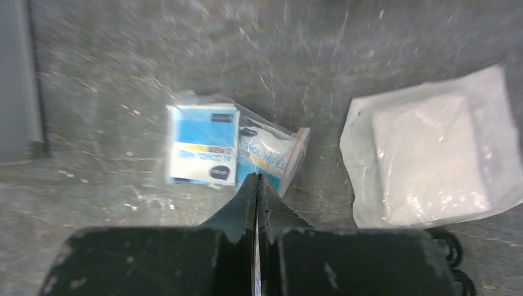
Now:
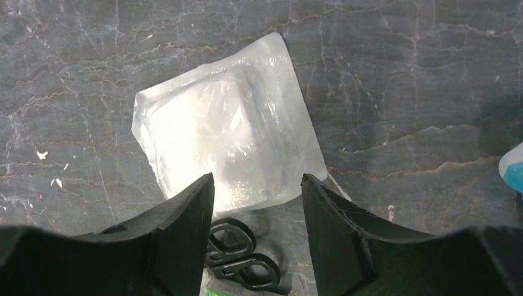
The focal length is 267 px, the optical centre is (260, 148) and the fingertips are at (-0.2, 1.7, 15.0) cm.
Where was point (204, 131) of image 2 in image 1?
[433, 141]
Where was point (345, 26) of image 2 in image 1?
out of view
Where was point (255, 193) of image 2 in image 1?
[473, 206]
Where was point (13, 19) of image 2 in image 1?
[227, 20]
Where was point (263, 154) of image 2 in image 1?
[479, 168]
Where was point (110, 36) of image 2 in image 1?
[330, 48]
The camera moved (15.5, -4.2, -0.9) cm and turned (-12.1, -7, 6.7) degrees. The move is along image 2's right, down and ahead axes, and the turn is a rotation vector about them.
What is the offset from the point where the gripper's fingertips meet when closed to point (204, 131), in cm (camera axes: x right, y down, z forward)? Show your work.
In image 1: (433, 141)
Lens distortion: small
With the camera's turn undone = (433, 141) rotated by (12.1, 7, -6.7) degrees = (486, 55)
Disparity in x = 486 - 204 = 282 px
Pixels from centre = 486 - 260 = 226 px
Depth = (focal length · move right - pixels from centre · move ahead) / disparity = (267 · 15.5 - 226 · (-0.9)) / 282 = (4138.5 - (-203.4)) / 282 = 4341.9 / 282 = 15.4 cm
Right of the camera = (x - centre x) · depth / focal length = (204 - 260) · 15.4 / 267 = -3.2 cm
Down from the camera = (y - centre y) · depth / focal length = (131 - 148) · 15.4 / 267 = -1.0 cm
Offset = (right, down, depth) - fingertips = (-3.2, -1.0, 15.4) - (-0.2, 1.7, 15.0) = (-3.0, -2.7, 0.4) cm
Is that point where the fingertips would close? no
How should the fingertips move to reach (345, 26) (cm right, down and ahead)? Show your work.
In image 1: out of view, so can't triangulate
Depth ≈ 13.9 cm
Right of the camera = (x - centre x) · depth / focal length = (345 - 260) · 13.9 / 267 = 4.4 cm
Down from the camera = (y - centre y) · depth / focal length = (26 - 148) · 13.9 / 267 = -6.4 cm
Offset = (right, down, depth) - fingertips = (4.4, -6.4, 13.9) - (-0.2, 1.7, 15.0) = (4.6, -8.1, -1.1) cm
Is that point where the fingertips would close? no
